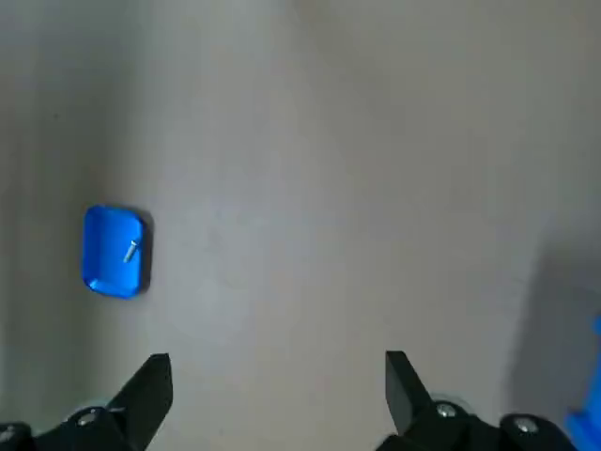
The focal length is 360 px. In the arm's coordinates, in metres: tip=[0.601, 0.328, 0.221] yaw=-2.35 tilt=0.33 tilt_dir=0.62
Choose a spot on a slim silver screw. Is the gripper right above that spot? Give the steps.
Slim silver screw: pixel (132, 249)
Going straight down, the gripper lands at: (363, 269)
Error right in the image ≈ -0.273 m
Error up in the image ≈ 0.013 m
Image right, in the arm's axes = (cos(yaw), sin(yaw)) = (cos(-2.35), sin(-2.35)) = (-0.703, -0.711)
Image up, in the arm's axes = (-sin(yaw), cos(yaw)) = (0.711, -0.703)
Move = error right · image right + error up · image up = -0.273 · (-0.703, -0.711) + 0.013 · (0.711, -0.703) = (0.201, 0.185) m
Target = tip + move = (0.601, 0.328) + (0.201, 0.185) = (0.802, 0.513) m
Length of the move = √(0.201² + 0.185²) = 0.273 m
Lined up (within 0.02 m)? 0.273 ≥ 0.02, so no
